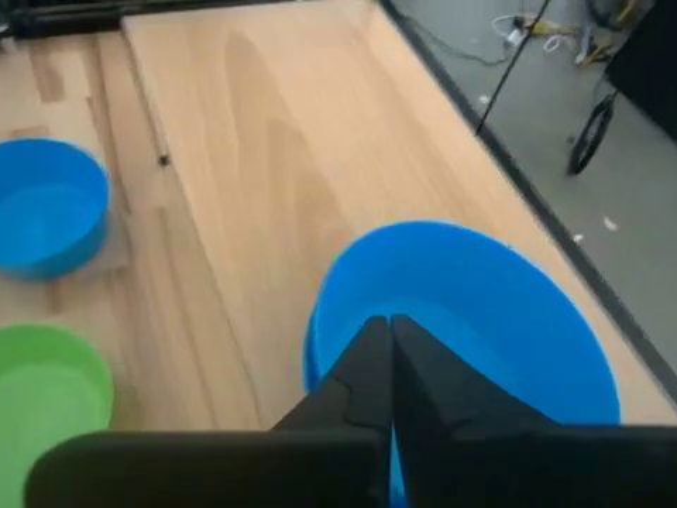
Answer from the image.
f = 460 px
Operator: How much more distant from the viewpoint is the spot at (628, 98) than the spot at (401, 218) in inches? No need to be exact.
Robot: 72 in.
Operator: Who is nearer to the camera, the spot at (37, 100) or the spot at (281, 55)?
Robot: The spot at (281, 55).
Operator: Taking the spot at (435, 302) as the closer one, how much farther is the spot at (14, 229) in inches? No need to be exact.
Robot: 6 in.
